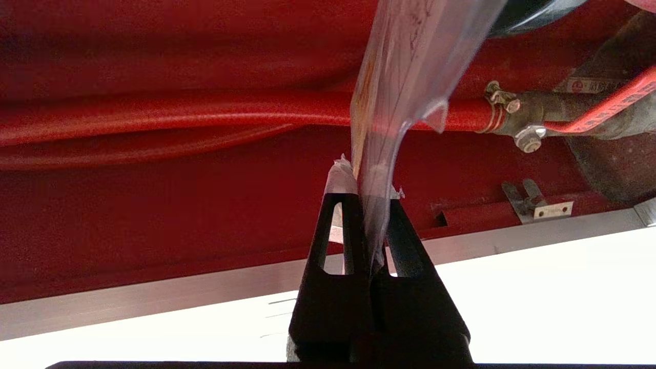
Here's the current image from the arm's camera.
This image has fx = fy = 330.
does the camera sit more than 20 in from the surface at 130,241 no
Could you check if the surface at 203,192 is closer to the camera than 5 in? no
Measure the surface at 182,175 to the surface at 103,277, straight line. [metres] I get 0.090 m.
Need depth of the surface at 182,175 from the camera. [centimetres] Around 26.5 cm.
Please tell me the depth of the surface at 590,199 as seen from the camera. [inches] It's 12.0 in away.
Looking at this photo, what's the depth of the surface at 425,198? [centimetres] I'd estimate 29.5 cm.
